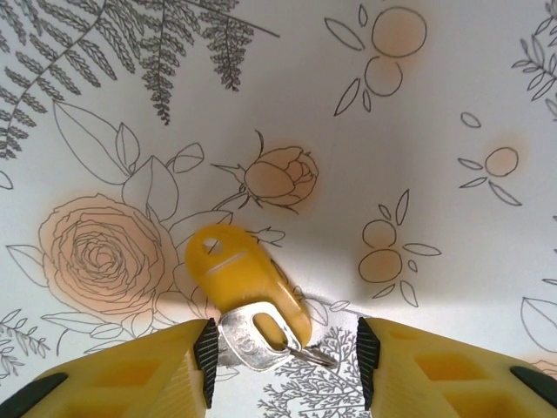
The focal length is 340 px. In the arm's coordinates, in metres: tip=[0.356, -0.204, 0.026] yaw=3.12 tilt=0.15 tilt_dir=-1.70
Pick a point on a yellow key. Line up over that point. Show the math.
Yellow key: pixel (231, 267)
Where the gripper would land: (287, 315)
Gap right in the picture: about -0.016 m
Gap up in the picture: about 0.016 m
Picture right, in the arm's axes = (cos(yaw), sin(yaw)) = (cos(3.12), sin(3.12)) = (-1.000, 0.022)
Picture up, in the arm's axes = (-sin(yaw), cos(yaw)) = (-0.022, -1.000)
Move = gap right * picture right + gap up * picture up = -0.016 * (-1.000, 0.022) + 0.016 * (-0.022, -1.000) = (0.016, -0.016) m
Target = tip + move = (0.356, -0.204) + (0.016, -0.016) = (0.372, -0.220) m
Length of the move = sqrt(0.016^2 + (-0.016)^2) = 0.023 m
Lined up already (within 0.02 m)? 0.023 >= 0.02, so no
